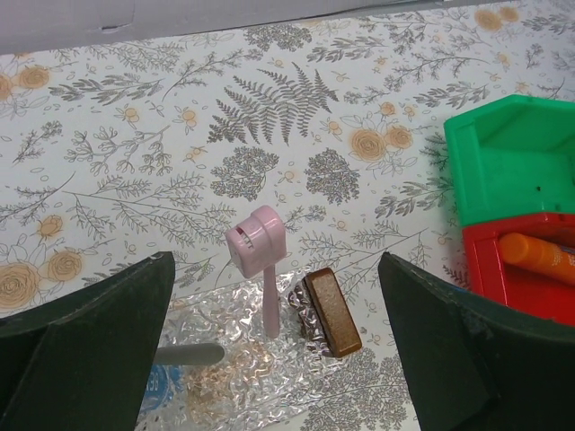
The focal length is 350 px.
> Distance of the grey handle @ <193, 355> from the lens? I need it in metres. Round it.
Roughly 0.23 metres.
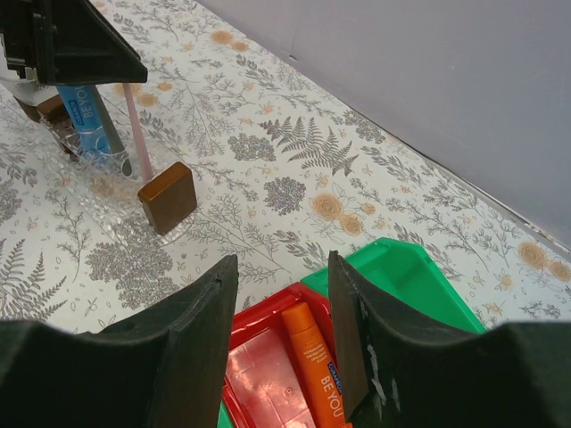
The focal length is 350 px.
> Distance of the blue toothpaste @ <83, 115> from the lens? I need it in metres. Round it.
Roughly 0.38 metres.
